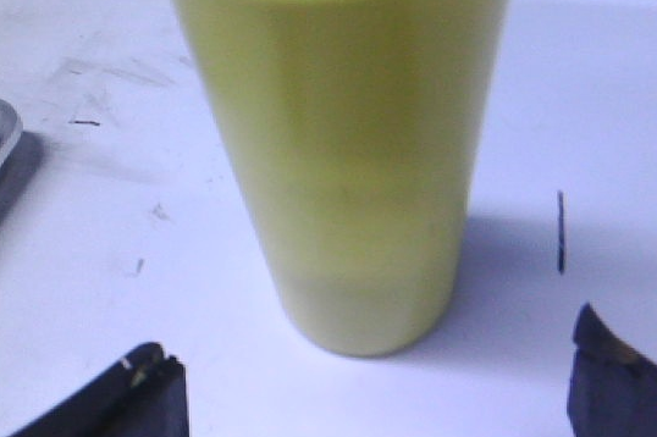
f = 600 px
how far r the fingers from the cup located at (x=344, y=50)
Something like 0.063 m.

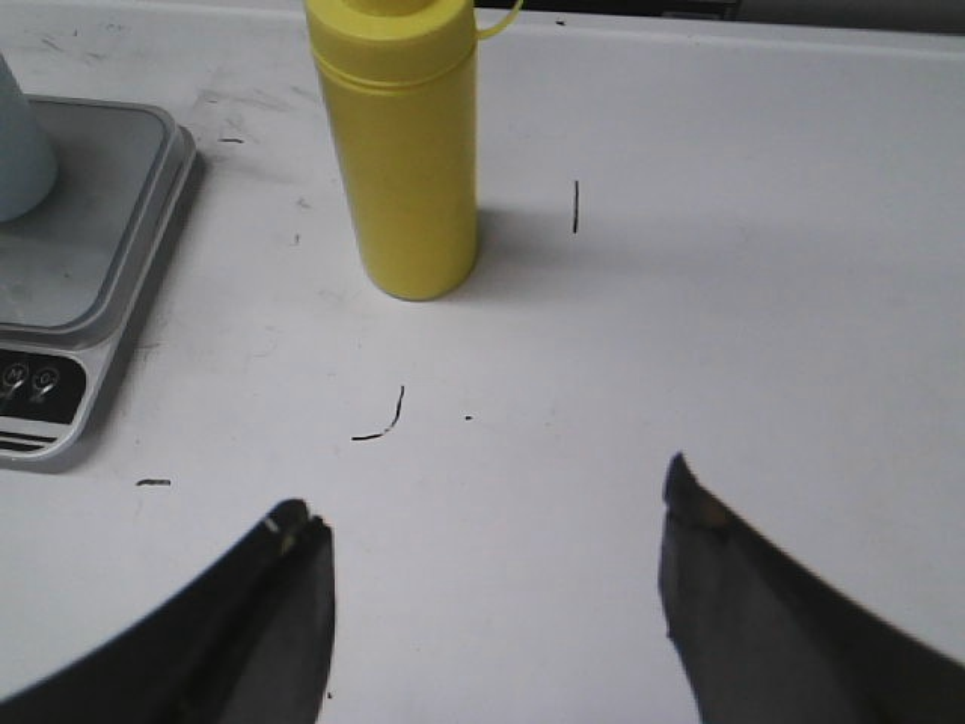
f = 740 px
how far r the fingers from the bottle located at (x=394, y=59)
Something like 0.194 m.

